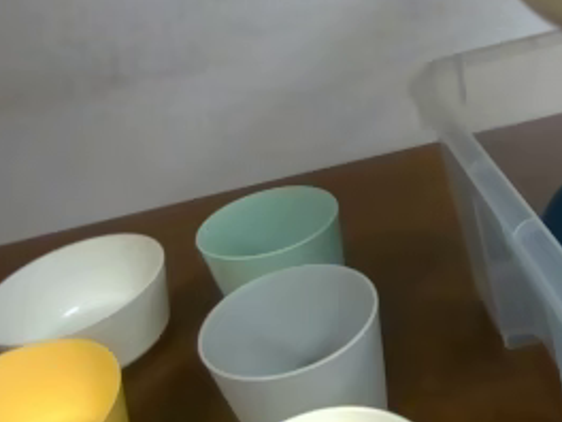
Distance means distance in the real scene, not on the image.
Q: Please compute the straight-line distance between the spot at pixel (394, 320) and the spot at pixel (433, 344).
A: 0.035 m
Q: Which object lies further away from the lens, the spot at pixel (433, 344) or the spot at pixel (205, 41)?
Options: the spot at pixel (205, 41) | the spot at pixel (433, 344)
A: the spot at pixel (205, 41)
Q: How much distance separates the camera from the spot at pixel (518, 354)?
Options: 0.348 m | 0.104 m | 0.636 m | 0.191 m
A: 0.348 m
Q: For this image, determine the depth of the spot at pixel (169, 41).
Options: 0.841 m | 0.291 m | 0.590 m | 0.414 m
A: 0.590 m
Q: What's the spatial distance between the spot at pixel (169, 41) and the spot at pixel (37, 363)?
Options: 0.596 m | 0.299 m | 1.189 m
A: 0.299 m
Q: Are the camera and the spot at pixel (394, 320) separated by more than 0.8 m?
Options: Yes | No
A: No
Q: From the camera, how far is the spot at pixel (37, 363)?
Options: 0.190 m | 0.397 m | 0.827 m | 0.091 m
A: 0.397 m
